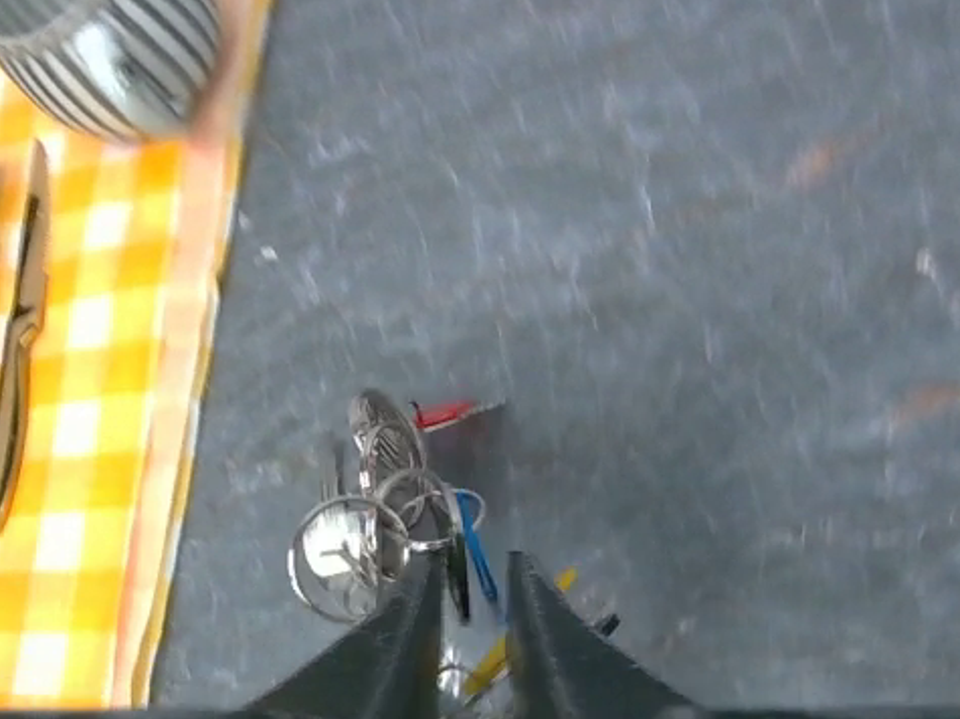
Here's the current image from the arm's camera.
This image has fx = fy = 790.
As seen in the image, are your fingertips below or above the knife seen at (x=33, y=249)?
below
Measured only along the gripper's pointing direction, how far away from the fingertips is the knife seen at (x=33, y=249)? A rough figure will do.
26 cm
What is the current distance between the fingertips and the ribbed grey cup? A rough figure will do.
30 cm
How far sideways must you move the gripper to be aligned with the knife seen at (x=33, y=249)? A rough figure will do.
left 23 cm
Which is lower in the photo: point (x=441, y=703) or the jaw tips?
point (x=441, y=703)
